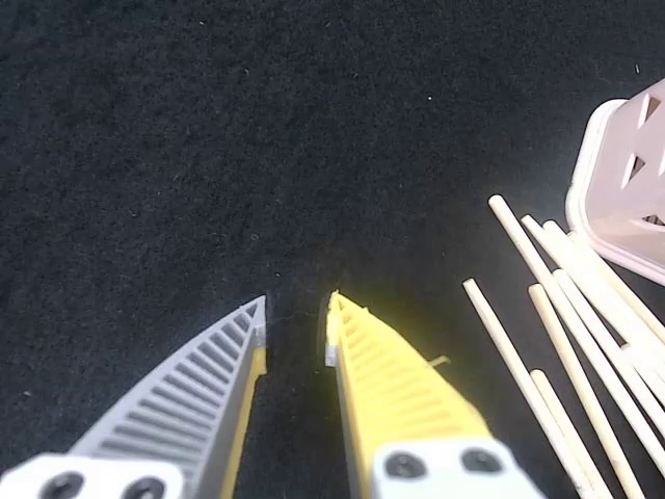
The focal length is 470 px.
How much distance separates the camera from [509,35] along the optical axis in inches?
8.36

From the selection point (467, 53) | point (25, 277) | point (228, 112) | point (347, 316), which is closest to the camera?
point (347, 316)

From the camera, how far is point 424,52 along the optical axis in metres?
0.202

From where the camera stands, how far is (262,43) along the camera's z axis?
189 millimetres

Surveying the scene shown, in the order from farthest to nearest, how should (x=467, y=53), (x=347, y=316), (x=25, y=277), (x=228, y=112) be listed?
(x=467, y=53) → (x=228, y=112) → (x=25, y=277) → (x=347, y=316)

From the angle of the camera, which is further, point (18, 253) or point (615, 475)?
point (615, 475)

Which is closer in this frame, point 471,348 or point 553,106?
point 471,348

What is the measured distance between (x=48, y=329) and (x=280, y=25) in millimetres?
142

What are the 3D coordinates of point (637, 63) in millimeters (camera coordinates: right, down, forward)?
(149, -84, 222)

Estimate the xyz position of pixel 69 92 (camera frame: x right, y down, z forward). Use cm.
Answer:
(-9.0, -5.4, 17.1)

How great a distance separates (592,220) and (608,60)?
3.19 inches

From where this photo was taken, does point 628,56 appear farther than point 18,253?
Yes

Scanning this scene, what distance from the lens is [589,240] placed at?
0.199 m

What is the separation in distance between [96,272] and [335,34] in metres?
0.131

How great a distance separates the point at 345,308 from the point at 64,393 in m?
0.096

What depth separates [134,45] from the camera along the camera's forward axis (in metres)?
0.178

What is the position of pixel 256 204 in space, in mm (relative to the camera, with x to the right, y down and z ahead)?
(-24, -15, 176)

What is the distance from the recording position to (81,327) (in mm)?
157

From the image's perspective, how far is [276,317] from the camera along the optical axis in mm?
170

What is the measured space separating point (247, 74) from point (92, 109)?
0.058 m

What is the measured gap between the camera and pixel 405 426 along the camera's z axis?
0.089 metres

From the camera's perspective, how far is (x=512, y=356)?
0.184 metres

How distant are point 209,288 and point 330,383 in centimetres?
5.5
